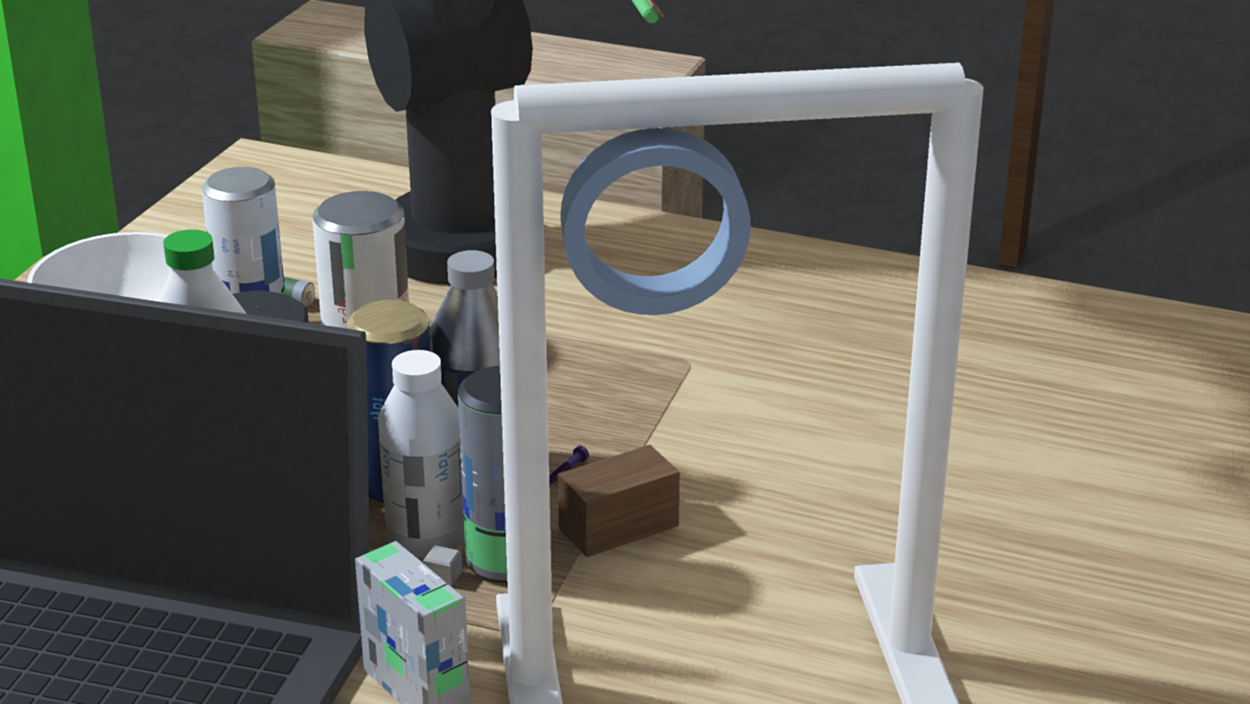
Q: Is it the case that the bottle at (420,457) is closer to the camera than the spot at pixel (154,289)?
(1) Yes (2) No
A: 1
Q: Could you estimate how far the block at (445,563) is from the camera?
(1) 4.3 feet (2) 15.3 feet (3) 8.1 feet
A: 1
Q: What's the distance between the spot at pixel (554,435) and the block at (445,563)?
(1) 0.6 feet (2) 0.4 feet
A: 1
Q: camera to the box at (412,629) distance pls
(1) 2.1 feet (2) 1.1 feet (3) 0.6 feet (4) 3.8 feet
A: 4
Q: How far is the bottle at (420,457) to the box at (412,629)?
(1) 0.5 feet (2) 0.3 feet
A: 1
